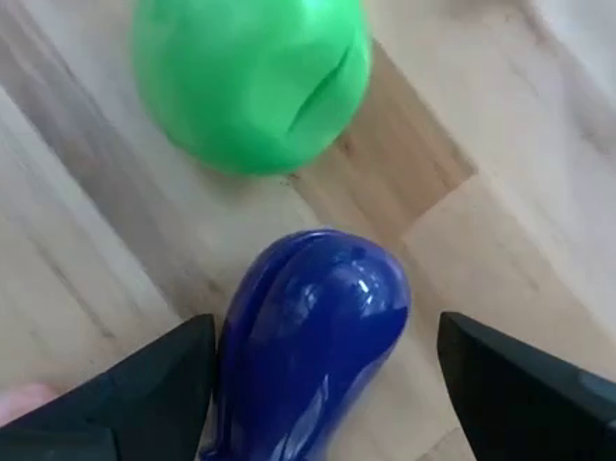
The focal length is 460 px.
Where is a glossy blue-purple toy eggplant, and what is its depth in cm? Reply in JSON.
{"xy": [308, 345], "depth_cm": 8.9}
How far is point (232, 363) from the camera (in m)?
0.098
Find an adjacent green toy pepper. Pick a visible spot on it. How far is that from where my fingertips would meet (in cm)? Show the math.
Where the fingertips would meet: pixel (332, 334), depth ≈ 10.9 cm
Adjacent green toy pepper: pixel (253, 76), depth ≈ 8.2 cm
Forward = object depth - fingertip depth = 8.2 - 10.9 = -2.7 cm
Right of the fingertips ≈ -1.7 cm
Down from the fingertips ≈ -5.1 cm
Distance = √(forward² + right² + down²) = √((-2.7)² + (-1.7)² + (-5.1)²) = 6.0 cm
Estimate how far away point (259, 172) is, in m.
0.099
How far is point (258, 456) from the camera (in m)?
0.094
